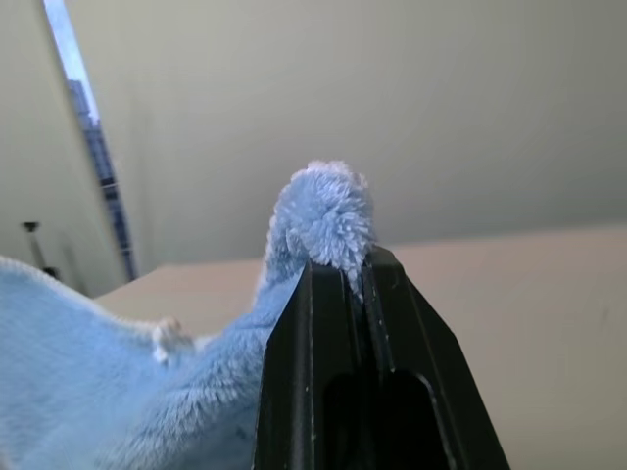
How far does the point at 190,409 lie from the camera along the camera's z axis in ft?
0.270

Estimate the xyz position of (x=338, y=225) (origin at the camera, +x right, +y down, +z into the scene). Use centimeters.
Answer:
(0.7, -0.2, 8.9)

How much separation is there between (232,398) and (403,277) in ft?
0.147

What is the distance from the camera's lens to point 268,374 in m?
0.064

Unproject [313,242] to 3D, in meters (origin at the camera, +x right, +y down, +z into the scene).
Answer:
(0.001, 0.002, 0.091)

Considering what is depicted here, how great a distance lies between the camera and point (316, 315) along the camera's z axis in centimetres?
6.8

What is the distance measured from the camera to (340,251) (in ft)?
0.279

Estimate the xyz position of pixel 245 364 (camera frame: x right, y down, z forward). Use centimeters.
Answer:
(-1.4, 2.9, 8.6)

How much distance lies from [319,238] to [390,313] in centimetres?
2.8

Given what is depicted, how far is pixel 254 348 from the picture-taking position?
0.294ft

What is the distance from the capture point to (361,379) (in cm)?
6.3

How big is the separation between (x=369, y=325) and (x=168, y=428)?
0.051 meters

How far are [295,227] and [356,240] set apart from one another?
0.77 inches

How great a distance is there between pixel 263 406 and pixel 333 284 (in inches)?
1.03

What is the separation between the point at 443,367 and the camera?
6.2 cm

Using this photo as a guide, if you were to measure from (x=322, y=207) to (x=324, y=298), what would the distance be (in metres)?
0.029

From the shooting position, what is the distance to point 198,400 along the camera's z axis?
0.082 metres

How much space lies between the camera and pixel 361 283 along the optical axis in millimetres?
79
